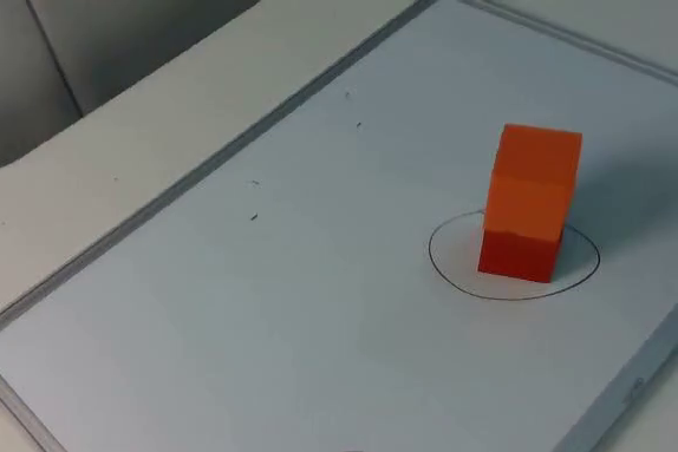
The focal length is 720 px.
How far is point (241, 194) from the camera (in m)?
0.622
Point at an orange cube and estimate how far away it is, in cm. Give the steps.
Location: (534, 170)
Opposite edges: (488, 195), (567, 209)
Span in the image = sqrt((567 - 488)**2 + (209 - 195)**2) = 80 px
True span ~ 4.9 cm
Distance from the camera = focal length * true span / span in the image = 720 * 4.9 / 80 = 44.1 cm
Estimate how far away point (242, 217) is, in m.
0.606
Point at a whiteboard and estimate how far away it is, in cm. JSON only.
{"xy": [272, 327], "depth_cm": 53.3}
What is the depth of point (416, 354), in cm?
50.3
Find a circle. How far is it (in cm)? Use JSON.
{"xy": [454, 248], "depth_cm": 55.3}
